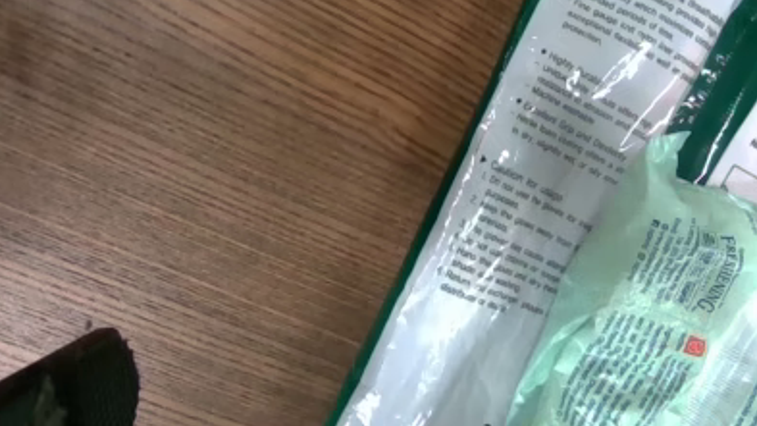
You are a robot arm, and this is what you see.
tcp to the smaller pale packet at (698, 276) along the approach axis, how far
Around 5.0 cm.

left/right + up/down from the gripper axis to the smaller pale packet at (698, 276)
5.7 cm right; 2.3 cm down.

